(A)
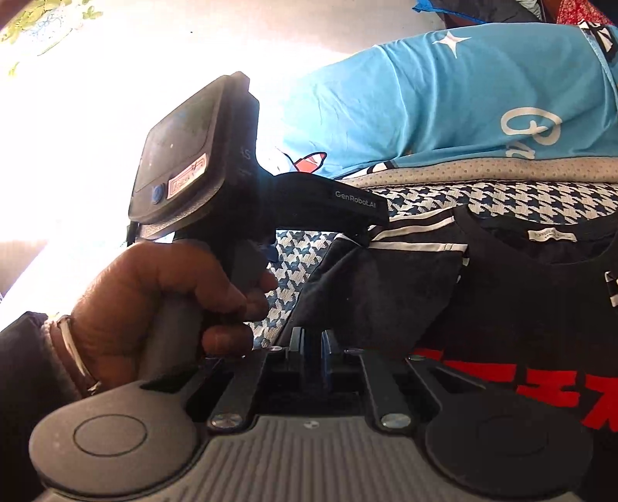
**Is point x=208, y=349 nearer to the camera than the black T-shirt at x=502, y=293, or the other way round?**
point x=208, y=349

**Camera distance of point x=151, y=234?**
about 0.13 meters

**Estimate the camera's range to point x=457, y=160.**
about 0.28 meters

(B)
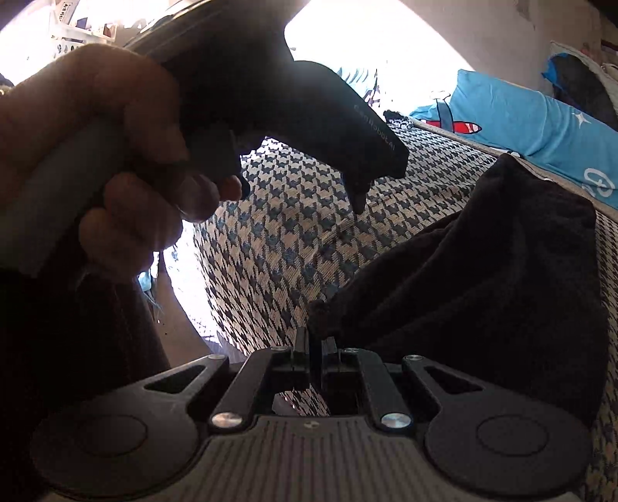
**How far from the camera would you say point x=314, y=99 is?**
about 0.12 meters

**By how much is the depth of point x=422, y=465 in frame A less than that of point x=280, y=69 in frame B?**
0.07 meters

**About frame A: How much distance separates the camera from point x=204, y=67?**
about 0.61 meters

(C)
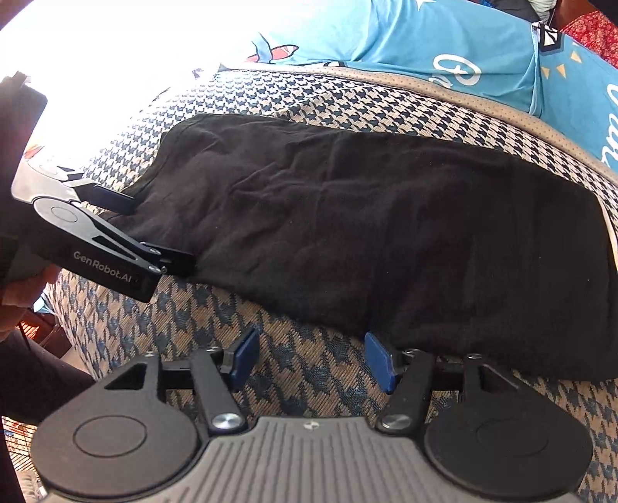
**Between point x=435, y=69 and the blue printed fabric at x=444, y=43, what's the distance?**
about 0.05 meters

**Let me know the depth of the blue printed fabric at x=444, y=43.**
about 0.30 meters

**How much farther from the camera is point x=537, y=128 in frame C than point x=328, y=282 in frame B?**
0.07 meters

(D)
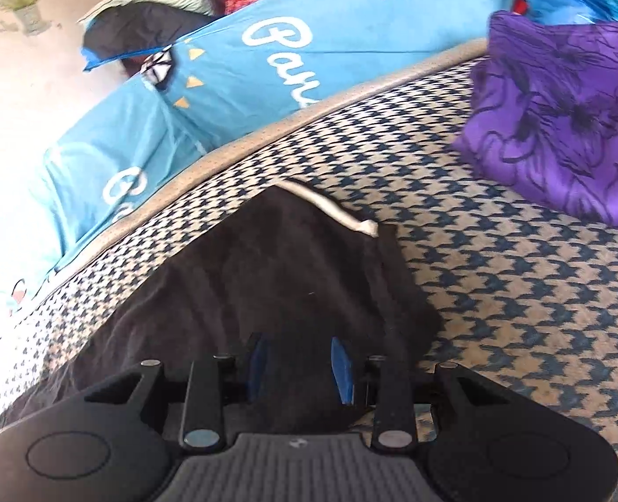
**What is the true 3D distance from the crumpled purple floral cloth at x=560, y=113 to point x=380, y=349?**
about 0.21 meters

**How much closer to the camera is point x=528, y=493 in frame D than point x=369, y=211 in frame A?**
0.16 meters

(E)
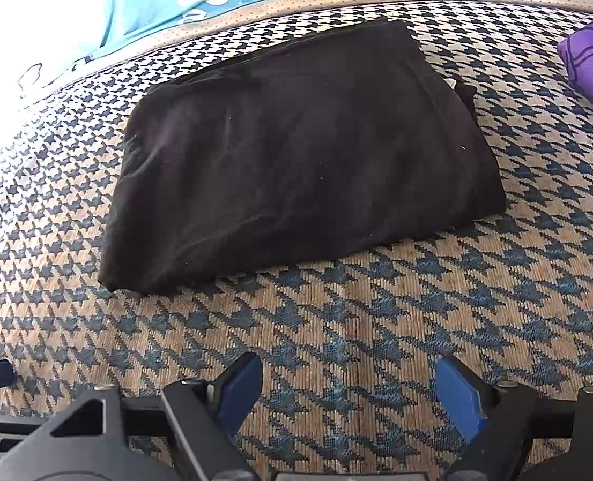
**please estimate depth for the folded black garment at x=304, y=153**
about 0.24 meters

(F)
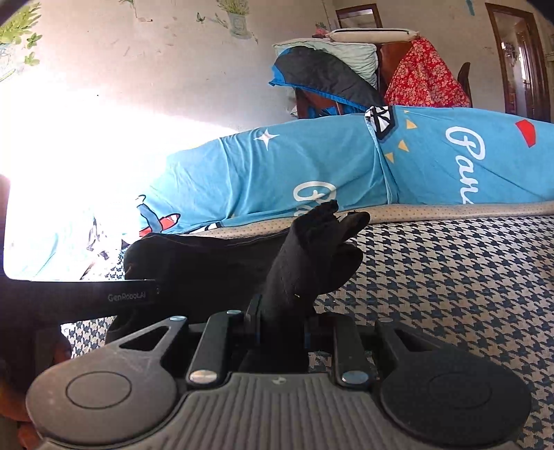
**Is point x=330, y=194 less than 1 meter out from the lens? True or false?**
true

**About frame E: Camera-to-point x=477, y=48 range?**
about 0.31 meters

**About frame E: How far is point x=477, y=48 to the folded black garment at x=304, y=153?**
about 0.21 meters

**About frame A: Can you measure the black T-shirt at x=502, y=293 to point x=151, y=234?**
about 0.21 meters

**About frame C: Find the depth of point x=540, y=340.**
about 0.14 meters

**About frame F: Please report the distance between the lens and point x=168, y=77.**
about 0.83 meters

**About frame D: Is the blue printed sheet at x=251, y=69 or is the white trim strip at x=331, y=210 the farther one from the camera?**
the blue printed sheet

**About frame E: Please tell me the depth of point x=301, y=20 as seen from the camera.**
about 0.40 meters

